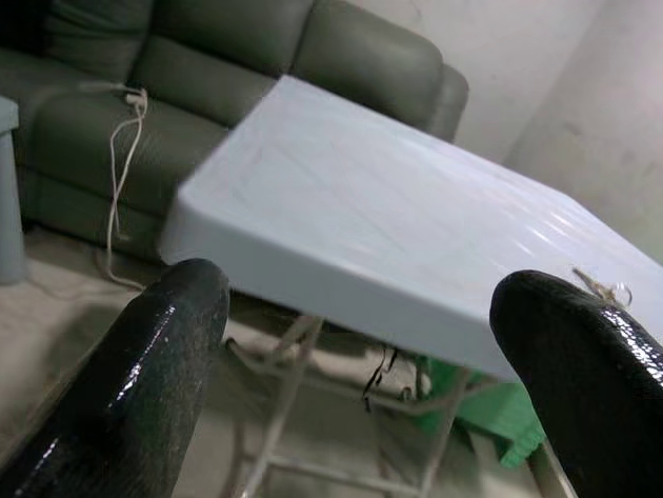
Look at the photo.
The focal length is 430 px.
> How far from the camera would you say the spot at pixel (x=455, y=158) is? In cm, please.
Its depth is about 78.6cm.
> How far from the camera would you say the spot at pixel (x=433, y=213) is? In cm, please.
Its depth is about 46.1cm.
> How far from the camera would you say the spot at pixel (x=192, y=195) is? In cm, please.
Its depth is about 26.2cm.
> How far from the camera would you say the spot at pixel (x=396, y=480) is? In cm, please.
Its depth is about 97.6cm.
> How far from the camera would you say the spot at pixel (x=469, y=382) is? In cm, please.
Its depth is about 84.0cm.
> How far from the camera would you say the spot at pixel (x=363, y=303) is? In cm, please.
Its depth is about 26.6cm.
